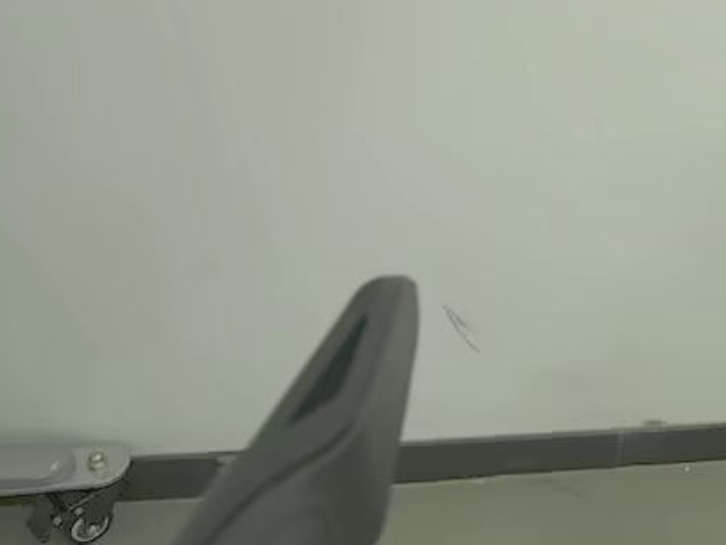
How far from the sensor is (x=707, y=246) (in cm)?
74.4

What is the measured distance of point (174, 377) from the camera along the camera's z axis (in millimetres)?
834

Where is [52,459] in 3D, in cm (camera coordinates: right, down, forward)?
(-25.3, 15.8, 83.7)

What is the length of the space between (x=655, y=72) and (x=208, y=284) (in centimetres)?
41.0

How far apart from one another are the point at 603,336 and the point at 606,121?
214 mm

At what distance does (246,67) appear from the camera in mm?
696

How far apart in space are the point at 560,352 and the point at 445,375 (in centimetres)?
10.9

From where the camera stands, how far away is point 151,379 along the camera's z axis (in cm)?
83.6

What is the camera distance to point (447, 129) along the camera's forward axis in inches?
27.88

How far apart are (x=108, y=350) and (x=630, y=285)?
1.485ft

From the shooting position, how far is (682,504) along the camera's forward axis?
2.701ft

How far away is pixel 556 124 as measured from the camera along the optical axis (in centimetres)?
70.0

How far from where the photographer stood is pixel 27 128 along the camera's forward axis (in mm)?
730

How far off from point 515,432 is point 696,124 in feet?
1.16

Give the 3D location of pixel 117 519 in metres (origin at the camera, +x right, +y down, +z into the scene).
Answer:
(-0.213, 0.222, 0.879)

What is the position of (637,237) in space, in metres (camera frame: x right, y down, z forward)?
(0.240, -0.031, 0.745)

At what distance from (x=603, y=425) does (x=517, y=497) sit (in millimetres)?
109

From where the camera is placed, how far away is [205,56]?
2.278 feet
